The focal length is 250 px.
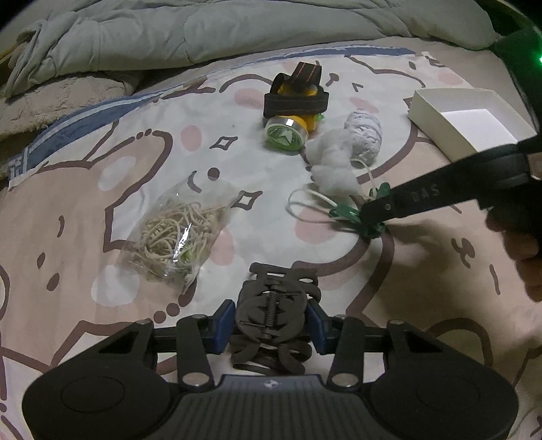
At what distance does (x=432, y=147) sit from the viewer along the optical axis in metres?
0.277

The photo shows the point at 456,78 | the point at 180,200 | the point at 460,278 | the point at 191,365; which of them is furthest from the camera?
the point at 456,78

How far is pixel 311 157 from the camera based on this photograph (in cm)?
26.0

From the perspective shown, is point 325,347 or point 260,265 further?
point 260,265

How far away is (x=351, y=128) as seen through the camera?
0.834 ft

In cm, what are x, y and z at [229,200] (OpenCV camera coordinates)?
(-4.2, -4.8, 25.6)

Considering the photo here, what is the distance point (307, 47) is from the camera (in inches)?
17.39

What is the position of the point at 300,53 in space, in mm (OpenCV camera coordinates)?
(62, -396, 403)

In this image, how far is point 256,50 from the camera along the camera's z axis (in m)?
0.452

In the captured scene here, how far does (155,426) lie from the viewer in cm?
4.1

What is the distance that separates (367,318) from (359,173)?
15.7cm

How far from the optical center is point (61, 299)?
7.86 inches

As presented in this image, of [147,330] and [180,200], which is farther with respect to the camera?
[180,200]

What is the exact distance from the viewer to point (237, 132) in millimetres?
304

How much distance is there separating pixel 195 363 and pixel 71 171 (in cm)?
38.9

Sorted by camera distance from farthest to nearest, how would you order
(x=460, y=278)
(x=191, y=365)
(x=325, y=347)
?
(x=460, y=278), (x=325, y=347), (x=191, y=365)

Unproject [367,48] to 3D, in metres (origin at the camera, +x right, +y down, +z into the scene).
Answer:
(0.228, -0.468, 0.425)

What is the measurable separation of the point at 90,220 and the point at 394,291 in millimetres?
340

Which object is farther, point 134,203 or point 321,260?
point 134,203

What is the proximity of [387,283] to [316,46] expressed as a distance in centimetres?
56.1

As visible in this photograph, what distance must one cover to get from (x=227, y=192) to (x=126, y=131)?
0.219 m

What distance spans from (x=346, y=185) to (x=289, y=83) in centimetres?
13.6

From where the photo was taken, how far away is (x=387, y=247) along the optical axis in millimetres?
215
